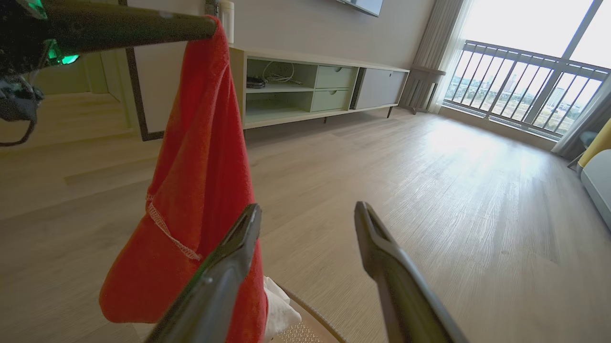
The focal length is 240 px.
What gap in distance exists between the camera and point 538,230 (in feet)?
3.673

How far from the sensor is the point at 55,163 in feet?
3.305

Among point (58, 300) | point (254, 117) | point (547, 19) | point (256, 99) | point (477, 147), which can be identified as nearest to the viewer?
point (58, 300)

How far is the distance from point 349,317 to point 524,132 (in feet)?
11.121

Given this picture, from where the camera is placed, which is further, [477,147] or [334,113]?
[477,147]

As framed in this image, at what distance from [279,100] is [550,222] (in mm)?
1773

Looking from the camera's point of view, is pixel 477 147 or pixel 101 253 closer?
pixel 101 253

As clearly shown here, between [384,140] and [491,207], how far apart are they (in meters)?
0.893

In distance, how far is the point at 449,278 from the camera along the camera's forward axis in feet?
2.560

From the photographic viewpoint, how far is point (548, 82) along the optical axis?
265.1cm

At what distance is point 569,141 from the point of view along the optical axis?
8.019 ft

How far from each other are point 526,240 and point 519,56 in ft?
9.517

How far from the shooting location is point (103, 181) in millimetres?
953

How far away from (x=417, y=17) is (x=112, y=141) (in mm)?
3201

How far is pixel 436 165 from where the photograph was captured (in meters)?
1.639

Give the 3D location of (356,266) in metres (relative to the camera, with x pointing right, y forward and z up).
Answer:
(0.168, 0.768, -0.310)

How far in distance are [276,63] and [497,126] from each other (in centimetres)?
294.0

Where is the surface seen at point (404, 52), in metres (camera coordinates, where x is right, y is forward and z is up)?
(1.184, 2.786, 1.413)

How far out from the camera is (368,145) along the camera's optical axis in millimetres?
1773

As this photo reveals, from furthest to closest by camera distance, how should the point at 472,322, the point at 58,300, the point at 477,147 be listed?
the point at 477,147, the point at 472,322, the point at 58,300

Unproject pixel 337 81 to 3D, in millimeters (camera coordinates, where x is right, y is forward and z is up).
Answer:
(237, 1684, 639)

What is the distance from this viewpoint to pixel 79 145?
3.831ft

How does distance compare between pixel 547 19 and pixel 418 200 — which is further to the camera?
pixel 547 19
